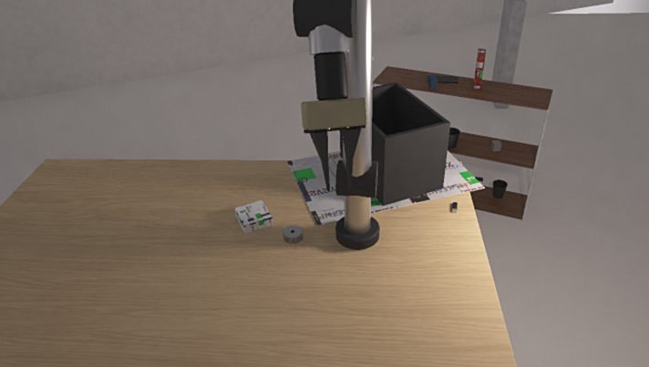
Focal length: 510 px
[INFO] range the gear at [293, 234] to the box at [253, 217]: 0.13 meters
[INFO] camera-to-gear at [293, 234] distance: 1.34 meters
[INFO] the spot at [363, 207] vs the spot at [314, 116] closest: the spot at [314, 116]
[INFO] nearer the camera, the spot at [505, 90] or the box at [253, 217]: the box at [253, 217]
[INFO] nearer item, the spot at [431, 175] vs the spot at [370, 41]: the spot at [370, 41]
